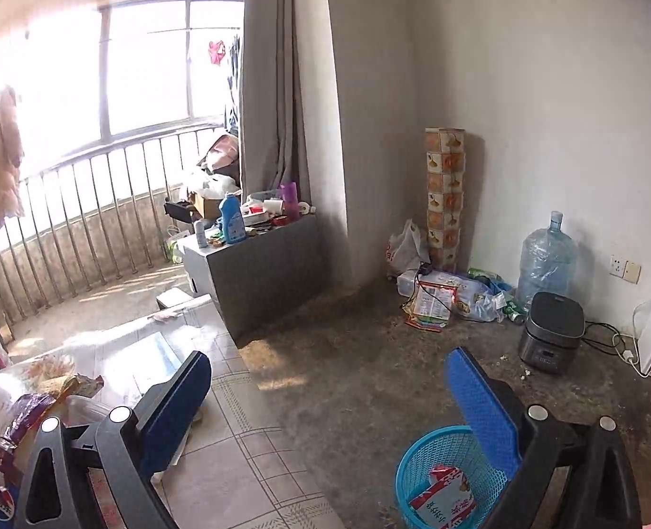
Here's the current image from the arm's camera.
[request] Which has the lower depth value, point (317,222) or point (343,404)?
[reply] From the camera's viewpoint, the closer of point (317,222) and point (343,404) is point (343,404).
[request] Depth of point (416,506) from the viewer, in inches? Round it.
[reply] The camera is separated from point (416,506) by 17 inches.
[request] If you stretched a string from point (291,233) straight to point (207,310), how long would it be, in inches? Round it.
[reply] The vector from point (291,233) to point (207,310) has a length of 32 inches.
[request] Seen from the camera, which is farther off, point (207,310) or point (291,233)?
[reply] Comparing point (291,233) and point (207,310), the more distant object is point (291,233).
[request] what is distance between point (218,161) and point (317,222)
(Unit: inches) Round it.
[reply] Measured point to point, point (218,161) and point (317,222) are 27 inches apart.
